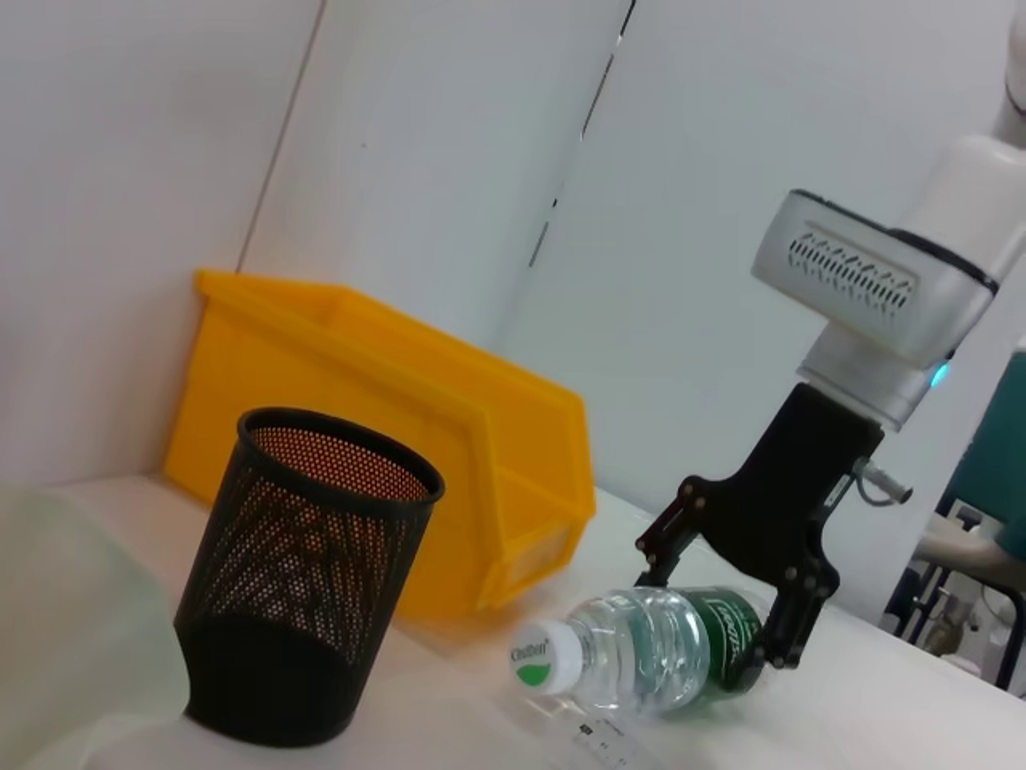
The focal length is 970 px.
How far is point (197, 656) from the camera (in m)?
0.358
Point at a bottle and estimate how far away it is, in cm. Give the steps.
Location: (643, 650)
Opposite edges: (638, 587), (638, 713)
Size in the image = 713 − 587 = 126 px
Actual size ≈ 6.0 cm
Depth = focal length × actual size ÷ size in the image = 970 × 6.0 ÷ 126 = 46.2 cm
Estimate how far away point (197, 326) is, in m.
0.532
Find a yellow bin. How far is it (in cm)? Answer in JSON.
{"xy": [279, 344], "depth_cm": 50.3}
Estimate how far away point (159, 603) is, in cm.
32.5
